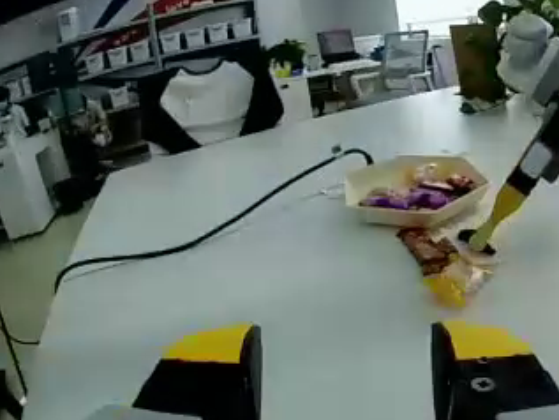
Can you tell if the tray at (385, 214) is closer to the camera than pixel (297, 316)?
no
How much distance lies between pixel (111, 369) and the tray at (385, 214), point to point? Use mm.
Best guess: 363 millimetres.
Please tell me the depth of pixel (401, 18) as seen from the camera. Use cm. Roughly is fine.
Depth: 368 centimetres.
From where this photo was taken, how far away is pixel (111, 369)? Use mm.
Around 316 millimetres.
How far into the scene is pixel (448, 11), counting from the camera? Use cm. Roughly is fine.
Estimated at 293 centimetres.
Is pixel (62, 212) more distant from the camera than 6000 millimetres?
no
